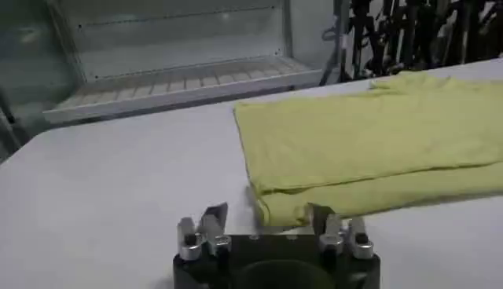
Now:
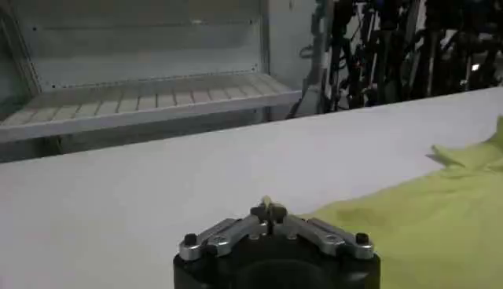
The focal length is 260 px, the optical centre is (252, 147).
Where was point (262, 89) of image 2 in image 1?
[284, 70]
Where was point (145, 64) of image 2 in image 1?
[174, 52]
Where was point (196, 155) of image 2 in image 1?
[219, 117]
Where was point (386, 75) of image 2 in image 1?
[414, 54]
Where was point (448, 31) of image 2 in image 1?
[486, 4]
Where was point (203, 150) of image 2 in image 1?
[224, 113]
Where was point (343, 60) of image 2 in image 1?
[366, 37]
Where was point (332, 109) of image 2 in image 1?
hidden
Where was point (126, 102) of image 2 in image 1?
[158, 86]
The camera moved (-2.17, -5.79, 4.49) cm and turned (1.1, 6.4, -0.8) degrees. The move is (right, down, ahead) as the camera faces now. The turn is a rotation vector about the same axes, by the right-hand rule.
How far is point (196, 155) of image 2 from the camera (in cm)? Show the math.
Match in image 1: (219, 117)
Lens distortion: small
Without the rotation = (219, 117) rotated by (-1.1, -6.4, 0.8) degrees = (189, 121)
Parallax in y = 121 - 155 = -34 px
Pixels from centre = 121 - 147 = -26 px
Depth = (focal length · move down - pixels from centre · move ahead) / parallax = (260 · (-5.79) - (-26) · 4.49) / (-34) = (-1505.4 - (-116.74)) / (-34) = -1388.66 / (-34) = 40.8 cm
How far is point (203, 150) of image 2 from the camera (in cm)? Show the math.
Match in image 1: (224, 113)
Lens distortion: small
Without the rotation = (224, 113) rotated by (-1.1, -6.4, 0.8) degrees = (195, 117)
Parallax in y = 117 - 150 = -33 px
Pixels from centre = 117 - 147 = -30 px
Depth = (focal length · move down - pixels from centre · move ahead) / parallax = (260 · (-5.79) - (-30) · 4.49) / (-33) = (-1505.4 - (-134.7)) / (-33) = -1370.7 / (-33) = 41.5 cm
